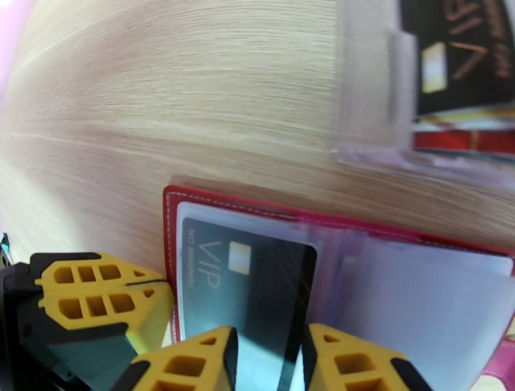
Name the side of the dark VIP card located at [465, 53] where the black VIP credit card located at [247, 281] is, right or left. Answer: left
Which of the dark VIP card located at [465, 53] or the black VIP credit card located at [247, 281] survives longer if the picture is cropped downward from its top? Answer: the black VIP credit card
Which side of the dark VIP card located at [465, 53], right or left as the camera sees it, would you poke so that it slides farther from the black VIP credit card located at [247, 281]? Answer: left
